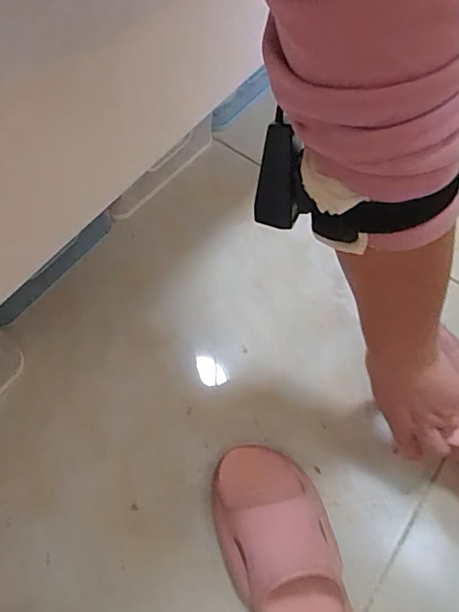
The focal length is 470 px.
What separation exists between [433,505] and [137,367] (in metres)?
0.357

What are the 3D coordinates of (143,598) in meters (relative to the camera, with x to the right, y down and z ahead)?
(-0.085, 0.288, 0.465)

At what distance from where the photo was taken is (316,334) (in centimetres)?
59.8

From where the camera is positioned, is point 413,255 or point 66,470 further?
point 66,470

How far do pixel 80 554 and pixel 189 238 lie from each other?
39.7 cm

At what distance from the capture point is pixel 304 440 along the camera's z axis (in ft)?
1.793

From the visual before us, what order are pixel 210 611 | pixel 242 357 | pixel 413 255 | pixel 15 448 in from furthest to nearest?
pixel 242 357 → pixel 15 448 → pixel 210 611 → pixel 413 255

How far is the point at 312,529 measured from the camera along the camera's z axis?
1.496ft

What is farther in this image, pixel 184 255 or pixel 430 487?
pixel 184 255

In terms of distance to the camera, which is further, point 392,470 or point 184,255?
point 184,255

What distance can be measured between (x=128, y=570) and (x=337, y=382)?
30.4 cm

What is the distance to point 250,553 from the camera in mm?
439

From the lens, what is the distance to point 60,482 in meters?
0.503

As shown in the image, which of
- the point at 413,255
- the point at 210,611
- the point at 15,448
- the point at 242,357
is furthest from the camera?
the point at 242,357

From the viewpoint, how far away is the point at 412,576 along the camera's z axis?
0.507 meters

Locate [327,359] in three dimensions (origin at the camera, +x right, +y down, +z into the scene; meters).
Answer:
(0.117, 0.064, 0.585)

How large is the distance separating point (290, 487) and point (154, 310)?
0.262 m

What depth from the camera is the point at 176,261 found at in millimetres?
631

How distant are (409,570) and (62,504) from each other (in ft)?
1.203

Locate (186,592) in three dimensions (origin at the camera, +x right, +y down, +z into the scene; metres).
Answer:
(-0.044, 0.283, 0.470)

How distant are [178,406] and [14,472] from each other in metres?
0.192

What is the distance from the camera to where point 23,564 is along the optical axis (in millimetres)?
468

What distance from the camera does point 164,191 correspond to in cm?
66.6
